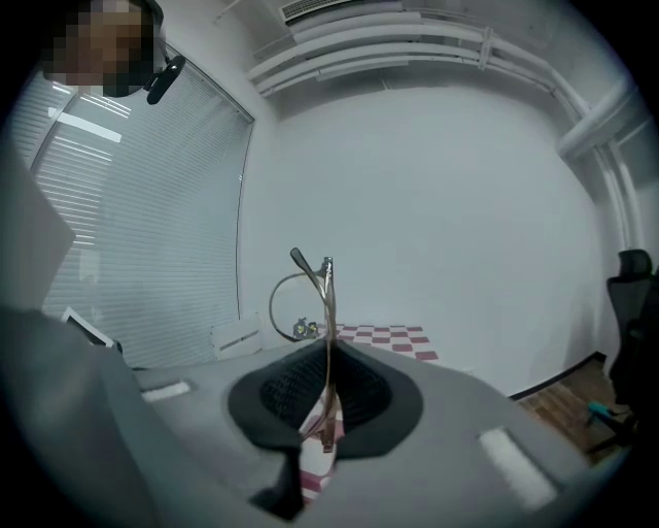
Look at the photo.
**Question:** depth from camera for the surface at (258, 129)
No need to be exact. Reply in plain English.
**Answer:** I'd say 0.97 metres.

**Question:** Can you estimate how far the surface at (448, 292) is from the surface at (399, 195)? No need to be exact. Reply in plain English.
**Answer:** About 0.63 metres apart.

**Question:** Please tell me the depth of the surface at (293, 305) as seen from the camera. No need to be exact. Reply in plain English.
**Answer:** The depth is 1.04 metres.

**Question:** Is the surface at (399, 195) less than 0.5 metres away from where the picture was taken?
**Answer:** No.

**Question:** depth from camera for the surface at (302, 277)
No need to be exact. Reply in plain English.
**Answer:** Looks like 1.03 metres.

